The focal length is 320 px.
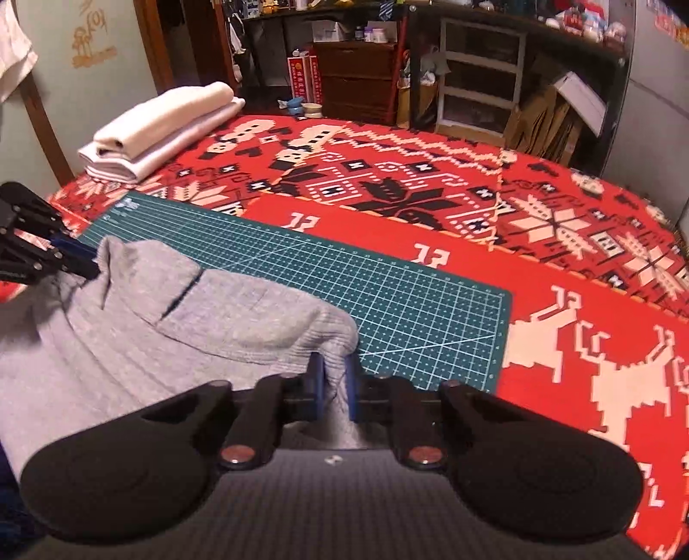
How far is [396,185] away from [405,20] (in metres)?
1.594

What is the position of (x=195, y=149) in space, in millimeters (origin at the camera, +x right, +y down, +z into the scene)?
(-227, -221, 460)

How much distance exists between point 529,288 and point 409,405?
196 millimetres

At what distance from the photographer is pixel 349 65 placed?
5.213 feet

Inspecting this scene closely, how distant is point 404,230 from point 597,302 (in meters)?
0.187

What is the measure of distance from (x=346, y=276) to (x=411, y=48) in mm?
1659

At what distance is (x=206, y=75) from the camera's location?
231.1 centimetres

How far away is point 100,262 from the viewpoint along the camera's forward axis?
0.256m

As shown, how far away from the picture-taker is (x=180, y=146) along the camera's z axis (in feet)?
1.457

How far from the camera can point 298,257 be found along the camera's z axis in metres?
0.261

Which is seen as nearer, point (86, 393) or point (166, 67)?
point (86, 393)

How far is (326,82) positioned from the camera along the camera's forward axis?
1.749 m

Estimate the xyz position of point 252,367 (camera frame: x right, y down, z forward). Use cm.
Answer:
(-4.6, 4.8, 17.5)

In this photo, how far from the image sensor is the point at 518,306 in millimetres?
209

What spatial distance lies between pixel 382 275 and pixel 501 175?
23.1 centimetres

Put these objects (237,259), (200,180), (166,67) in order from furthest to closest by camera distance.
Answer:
(166,67) > (200,180) > (237,259)

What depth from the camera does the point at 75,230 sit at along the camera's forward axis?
351 mm

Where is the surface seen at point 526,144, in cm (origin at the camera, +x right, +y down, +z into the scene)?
(102.0, -73.4, 135.0)

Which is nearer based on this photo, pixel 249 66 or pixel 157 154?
pixel 157 154

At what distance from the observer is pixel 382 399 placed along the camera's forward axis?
92 millimetres

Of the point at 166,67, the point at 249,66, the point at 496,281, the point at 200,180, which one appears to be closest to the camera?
the point at 496,281

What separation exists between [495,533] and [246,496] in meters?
0.042
